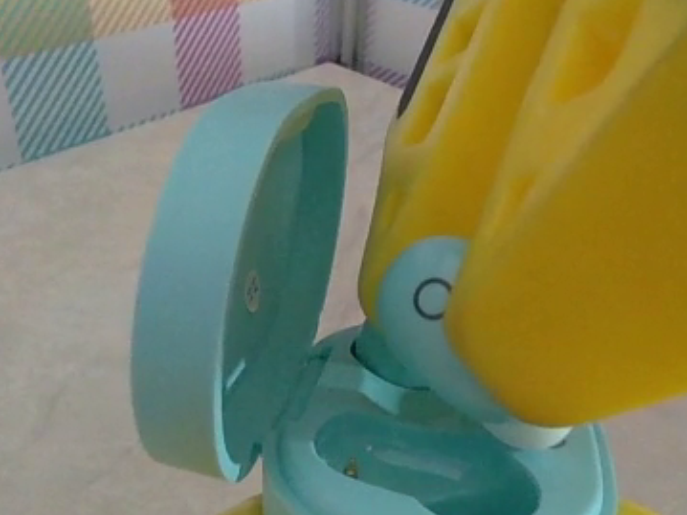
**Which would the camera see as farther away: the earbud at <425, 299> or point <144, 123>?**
Point <144, 123>

